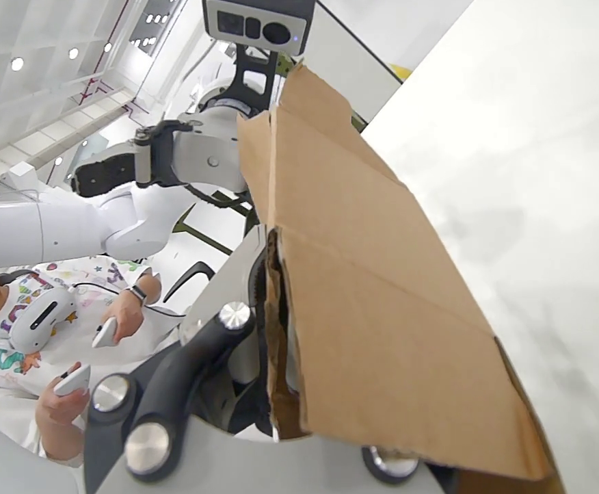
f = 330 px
**need distance the point at x=489, y=185 to the point at x=7, y=281
A. 0.495 m
B. 1.029 m**
B

**Taking depth into account, what's the distance between the point at x=303, y=243 and the point at x=322, y=19?
A. 2.868 m
B. 1.535 m**
B

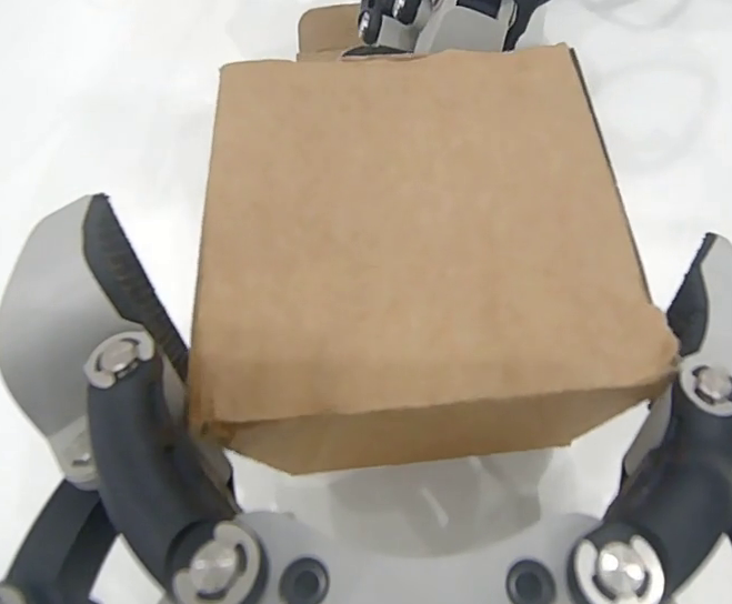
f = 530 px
**need distance the point at x=438, y=289 to the point at x=614, y=43
A. 0.193 m
B. 0.315 m**
A

**Taking depth into account, what's the distance between the point at x=552, y=121 and the point at x=294, y=456?
A. 0.085 m
B. 0.186 m**
A

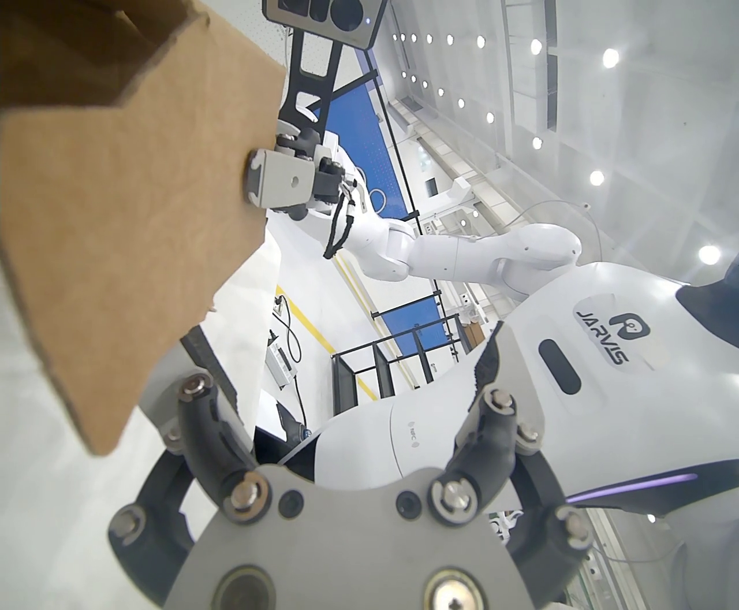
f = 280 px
**need distance the point at x=293, y=245 to the point at x=456, y=99
A. 2.394 m
B. 5.068 m**
B

**Taking depth into account, what's the distance between the point at x=274, y=47 and the point at x=407, y=131?
A. 4.235 m
B. 6.626 m**
A

